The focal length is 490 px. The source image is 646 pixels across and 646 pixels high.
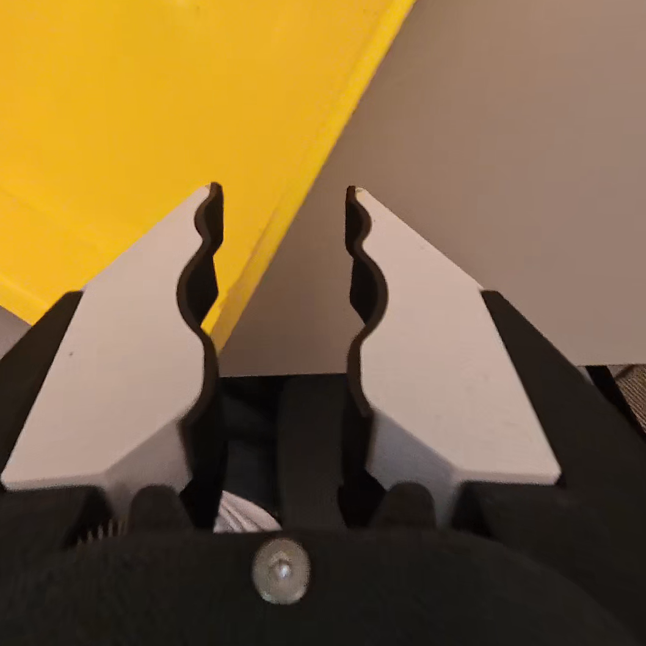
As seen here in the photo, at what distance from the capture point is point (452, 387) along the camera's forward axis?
79 millimetres

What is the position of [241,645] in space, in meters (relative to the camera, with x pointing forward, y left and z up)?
(0.052, 0.008, -0.028)

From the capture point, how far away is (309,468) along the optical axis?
1.362 ft

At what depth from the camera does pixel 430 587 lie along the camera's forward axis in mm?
56

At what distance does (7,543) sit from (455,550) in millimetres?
50

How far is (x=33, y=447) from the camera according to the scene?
6.8cm

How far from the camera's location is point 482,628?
0.177ft

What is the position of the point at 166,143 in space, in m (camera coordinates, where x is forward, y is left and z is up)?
(0.210, 0.072, 0.085)

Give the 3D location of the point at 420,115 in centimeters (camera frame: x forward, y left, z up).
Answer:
(18.8, -3.9, 8.6)

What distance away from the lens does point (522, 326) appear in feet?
0.29

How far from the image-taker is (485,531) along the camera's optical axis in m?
0.07

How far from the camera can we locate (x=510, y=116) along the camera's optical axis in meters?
0.18

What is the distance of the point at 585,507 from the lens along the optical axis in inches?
2.64
